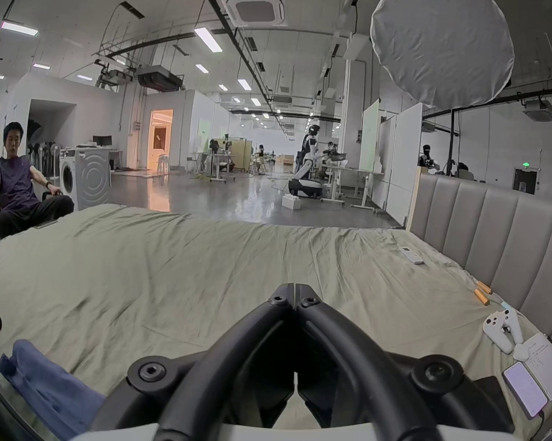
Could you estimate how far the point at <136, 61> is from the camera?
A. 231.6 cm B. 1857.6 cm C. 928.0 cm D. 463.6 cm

D

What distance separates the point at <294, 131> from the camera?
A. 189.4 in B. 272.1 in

B

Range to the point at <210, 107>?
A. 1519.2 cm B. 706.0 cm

B

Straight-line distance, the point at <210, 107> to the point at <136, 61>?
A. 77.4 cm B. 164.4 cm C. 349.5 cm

C

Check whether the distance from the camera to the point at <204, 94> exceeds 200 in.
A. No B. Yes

B

